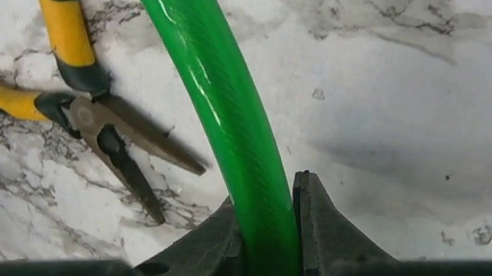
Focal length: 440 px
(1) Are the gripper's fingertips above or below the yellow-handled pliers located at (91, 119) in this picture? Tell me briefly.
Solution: The gripper's fingertips appear below the yellow-handled pliers located at (91, 119) in the picture.
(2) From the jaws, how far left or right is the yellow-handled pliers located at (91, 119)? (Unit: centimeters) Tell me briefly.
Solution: Estimate: 8.7 cm to the left.
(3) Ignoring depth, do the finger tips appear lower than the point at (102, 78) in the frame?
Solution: Yes.
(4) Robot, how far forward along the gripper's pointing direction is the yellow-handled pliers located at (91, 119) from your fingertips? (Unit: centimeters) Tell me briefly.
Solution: 4.7 cm.
